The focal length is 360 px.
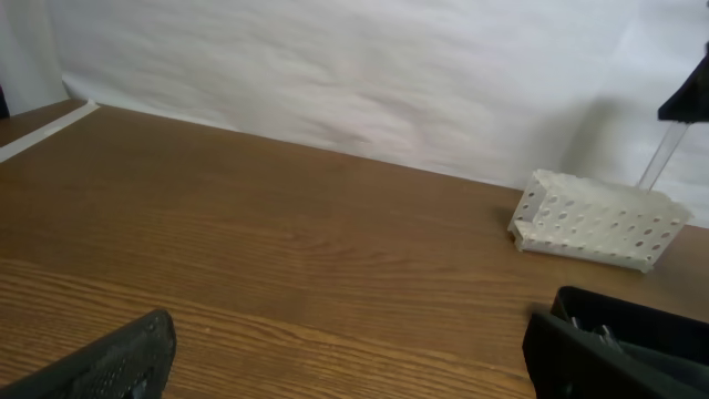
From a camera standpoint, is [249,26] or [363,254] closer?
[363,254]

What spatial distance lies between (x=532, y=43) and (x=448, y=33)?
123 millimetres

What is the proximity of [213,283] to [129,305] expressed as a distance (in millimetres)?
69

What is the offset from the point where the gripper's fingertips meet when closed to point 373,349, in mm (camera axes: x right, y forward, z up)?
(22, 202, -88)

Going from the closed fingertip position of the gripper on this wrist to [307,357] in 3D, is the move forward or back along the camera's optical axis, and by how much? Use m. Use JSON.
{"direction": "forward", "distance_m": 0.186}

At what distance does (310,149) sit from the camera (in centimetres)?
63.5

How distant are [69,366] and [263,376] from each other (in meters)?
0.220

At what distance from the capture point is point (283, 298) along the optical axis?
1.084 ft

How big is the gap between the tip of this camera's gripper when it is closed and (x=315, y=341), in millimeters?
217

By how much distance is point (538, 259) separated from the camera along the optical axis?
453 mm

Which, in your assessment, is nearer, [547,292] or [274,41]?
[547,292]

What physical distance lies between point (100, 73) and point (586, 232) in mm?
810

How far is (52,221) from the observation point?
1.214 ft

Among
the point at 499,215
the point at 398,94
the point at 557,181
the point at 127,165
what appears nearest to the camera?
the point at 557,181

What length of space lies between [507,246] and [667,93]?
0.352 m

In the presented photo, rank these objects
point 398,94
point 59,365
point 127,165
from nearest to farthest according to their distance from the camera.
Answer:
point 59,365, point 127,165, point 398,94

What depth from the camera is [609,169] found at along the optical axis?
1.945 feet

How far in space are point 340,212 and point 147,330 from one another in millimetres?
390

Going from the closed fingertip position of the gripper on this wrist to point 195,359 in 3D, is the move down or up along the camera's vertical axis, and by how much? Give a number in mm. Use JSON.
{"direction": "down", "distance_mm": 83}

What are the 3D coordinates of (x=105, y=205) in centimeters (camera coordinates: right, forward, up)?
(-27.4, 40.6, -0.6)

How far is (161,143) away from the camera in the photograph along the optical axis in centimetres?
55.8

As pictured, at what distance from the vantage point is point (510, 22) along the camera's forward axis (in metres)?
0.513

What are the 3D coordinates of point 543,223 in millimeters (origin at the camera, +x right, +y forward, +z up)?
(246, 446, -29)

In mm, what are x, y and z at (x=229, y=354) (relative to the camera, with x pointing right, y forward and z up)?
(-90, 274, -118)

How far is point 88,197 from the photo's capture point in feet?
1.355

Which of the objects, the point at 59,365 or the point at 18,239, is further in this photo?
the point at 18,239

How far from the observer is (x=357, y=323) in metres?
0.319
